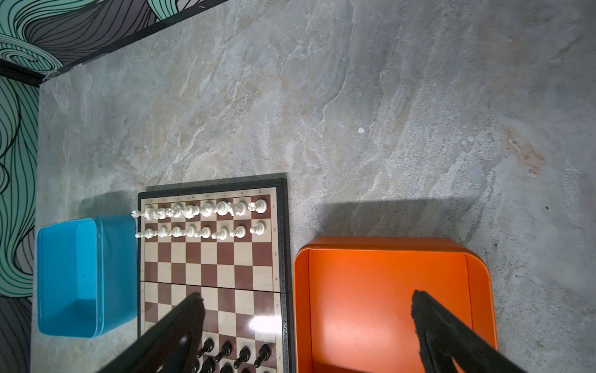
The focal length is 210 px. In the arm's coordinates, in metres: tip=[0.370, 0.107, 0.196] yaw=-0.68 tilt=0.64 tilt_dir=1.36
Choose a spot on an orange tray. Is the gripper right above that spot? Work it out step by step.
Orange tray: pixel (358, 277)
Spot straight below the gripper: (344, 247)
Error right in the image ≈ 0.010 m
Error up in the image ≈ -0.044 m
Image right, in the arm's axes = (cos(yaw), sin(yaw)) = (cos(-0.68), sin(-0.68)) = (0.778, -0.629)
Image up, in the arm's axes = (-sin(yaw), cos(yaw)) = (0.629, 0.778)
Move = error right × image right + error up × image up = 0.010 × (0.778, -0.629) + (-0.044) × (0.629, 0.778) = (-0.020, -0.041) m
Target = tip + move = (0.370, 0.107) + (-0.020, -0.041) = (0.350, 0.066) m
Length of the move = √((-0.020)² + (-0.041)²) = 0.046 m
Lined up (within 0.02 m)? 0.046 ≥ 0.02, so no
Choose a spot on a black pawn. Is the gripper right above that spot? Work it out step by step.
Black pawn: pixel (245, 352)
Spot straight below the gripper: (344, 247)
Error right in the image ≈ -0.145 m
Error up in the image ≈ -0.148 m
Image right, in the arm's axes = (cos(yaw), sin(yaw)) = (cos(-0.68), sin(-0.68)) = (0.778, -0.629)
Image up, in the arm's axes = (-sin(yaw), cos(yaw)) = (0.629, 0.778)
Move = error right × image right + error up × image up = -0.145 × (0.778, -0.629) + (-0.148) × (0.629, 0.778) = (-0.206, -0.024) m
Target = tip + move = (0.370, 0.107) + (-0.206, -0.024) = (0.164, 0.083) m
Length of the move = √((-0.206)² + (-0.024)²) = 0.207 m
Lined up (within 0.02 m)? 0.207 ≥ 0.02, so no
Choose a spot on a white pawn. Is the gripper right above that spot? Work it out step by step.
White pawn: pixel (257, 229)
Spot straight below the gripper: (344, 247)
Error right in the image ≈ -0.123 m
Error up in the image ≈ 0.010 m
Image right, in the arm's axes = (cos(yaw), sin(yaw)) = (cos(-0.68), sin(-0.68)) = (0.778, -0.629)
Image up, in the arm's axes = (-sin(yaw), cos(yaw)) = (0.629, 0.778)
Move = error right × image right + error up × image up = -0.123 × (0.778, -0.629) + 0.010 × (0.629, 0.778) = (-0.089, 0.085) m
Target = tip + move = (0.370, 0.107) + (-0.089, 0.085) = (0.281, 0.192) m
Length of the move = √((-0.089)² + 0.085²) = 0.123 m
Lined up (within 0.02 m)? 0.123 ≥ 0.02, so no
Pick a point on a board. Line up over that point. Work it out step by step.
Board: pixel (237, 269)
Spot straight below the gripper: (344, 247)
Error right in the image ≈ -0.164 m
Error up in the image ≈ -0.047 m
Image right, in the arm's axes = (cos(yaw), sin(yaw)) = (cos(-0.68), sin(-0.68)) = (0.778, -0.629)
Image up, in the arm's axes = (-sin(yaw), cos(yaw)) = (0.629, 0.778)
Move = error right × image right + error up × image up = -0.164 × (0.778, -0.629) + (-0.047) × (0.629, 0.778) = (-0.157, 0.067) m
Target = tip + move = (0.370, 0.107) + (-0.157, 0.067) = (0.213, 0.174) m
Length of the move = √((-0.157)² + 0.067²) = 0.171 m
Already lined up (within 0.02 m)? 0.171 ≥ 0.02, so no
